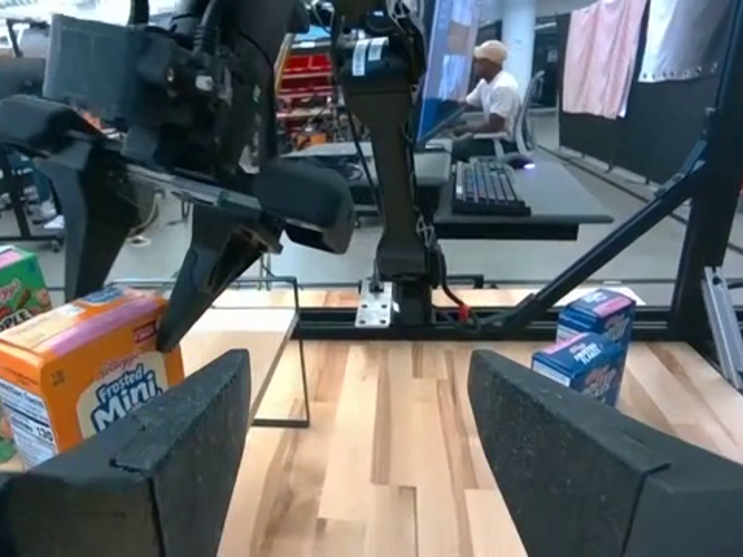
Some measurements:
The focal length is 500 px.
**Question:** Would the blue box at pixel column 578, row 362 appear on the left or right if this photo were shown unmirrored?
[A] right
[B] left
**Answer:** [A] right

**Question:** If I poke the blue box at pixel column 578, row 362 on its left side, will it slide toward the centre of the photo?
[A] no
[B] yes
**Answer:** [A] no

